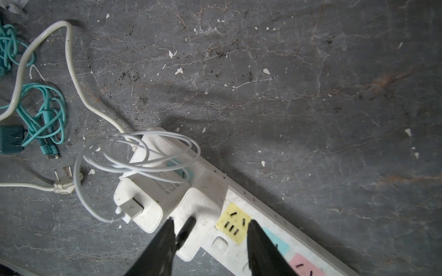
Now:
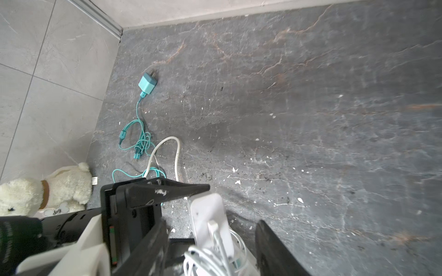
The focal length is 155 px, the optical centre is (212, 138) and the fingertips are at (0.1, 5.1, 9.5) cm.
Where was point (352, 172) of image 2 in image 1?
[330, 13]
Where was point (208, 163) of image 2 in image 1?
[130, 54]
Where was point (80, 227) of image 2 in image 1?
out of view
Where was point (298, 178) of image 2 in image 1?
[262, 41]
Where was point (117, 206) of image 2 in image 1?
out of view
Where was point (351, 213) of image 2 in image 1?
[327, 69]
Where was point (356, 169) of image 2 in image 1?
[335, 7]
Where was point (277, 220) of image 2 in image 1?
[239, 108]
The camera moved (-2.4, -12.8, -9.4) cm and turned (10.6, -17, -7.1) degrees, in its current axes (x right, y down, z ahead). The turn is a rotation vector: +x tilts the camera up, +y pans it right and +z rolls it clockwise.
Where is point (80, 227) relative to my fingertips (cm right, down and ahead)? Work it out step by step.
Match in image 1: out of view, so can't triangulate
Depth by eye ≈ 16.0 cm
Right of the camera ≈ -13.7 cm
Down from the camera ≈ 8.6 cm
From the fingertips = (right, down, depth) - fingertips = (-13.7, 8.6, 16.0) - (0.1, 5.1, 9.5) = (-13.8, 3.5, 6.5) cm
Would the fingertips close on that exact spot? no
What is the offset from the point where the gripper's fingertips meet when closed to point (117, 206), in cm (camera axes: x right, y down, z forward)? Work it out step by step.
Match in image 1: out of view, so can't triangulate
Depth by eye ≈ 13.9 cm
Right of the camera ≈ -8.6 cm
Down from the camera ≈ 5.7 cm
From the fingertips = (right, down, depth) - fingertips = (-8.6, 5.7, 13.9) - (0.1, 5.1, 9.5) = (-8.7, 0.6, 4.4) cm
Would the fingertips close on that exact spot? no
